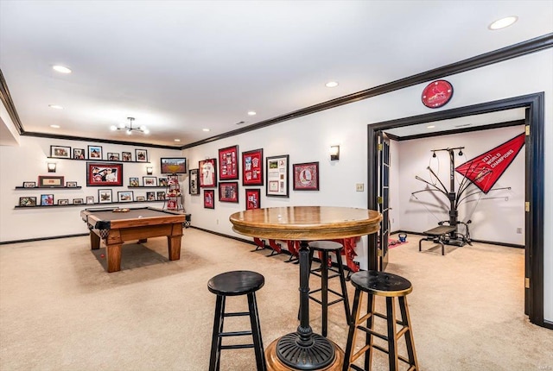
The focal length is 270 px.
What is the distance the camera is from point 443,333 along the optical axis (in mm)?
2199

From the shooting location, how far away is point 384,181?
3902 millimetres

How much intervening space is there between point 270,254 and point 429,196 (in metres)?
4.29

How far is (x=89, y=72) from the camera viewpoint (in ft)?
9.59

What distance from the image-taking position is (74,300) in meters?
2.91

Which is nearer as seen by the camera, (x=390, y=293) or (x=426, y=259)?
(x=390, y=293)

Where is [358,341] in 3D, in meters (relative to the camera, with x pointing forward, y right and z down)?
(2.11, 0.65, 1.24)

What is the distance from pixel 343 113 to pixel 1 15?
3.55m

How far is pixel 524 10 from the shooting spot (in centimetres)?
192

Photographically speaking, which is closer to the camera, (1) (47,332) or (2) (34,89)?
(1) (47,332)

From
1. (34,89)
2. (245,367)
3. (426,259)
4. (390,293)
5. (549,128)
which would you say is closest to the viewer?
(390,293)

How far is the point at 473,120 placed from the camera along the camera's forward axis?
4656mm

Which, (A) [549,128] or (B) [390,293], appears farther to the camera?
(A) [549,128]

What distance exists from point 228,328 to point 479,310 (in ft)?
7.91

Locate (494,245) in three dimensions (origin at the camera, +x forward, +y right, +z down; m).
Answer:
(5.36, 4.39, 1.21)

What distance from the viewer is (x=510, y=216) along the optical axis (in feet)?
17.2

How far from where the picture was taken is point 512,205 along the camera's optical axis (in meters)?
5.23

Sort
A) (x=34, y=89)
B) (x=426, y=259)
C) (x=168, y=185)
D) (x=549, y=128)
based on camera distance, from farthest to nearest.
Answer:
(x=168, y=185), (x=426, y=259), (x=34, y=89), (x=549, y=128)

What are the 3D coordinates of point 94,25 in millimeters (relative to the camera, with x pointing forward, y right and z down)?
(2072, -1414, -1246)

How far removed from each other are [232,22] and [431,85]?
88.0 inches

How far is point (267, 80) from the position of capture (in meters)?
3.22

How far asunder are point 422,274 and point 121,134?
667 centimetres

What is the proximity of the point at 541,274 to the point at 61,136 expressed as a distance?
338 inches
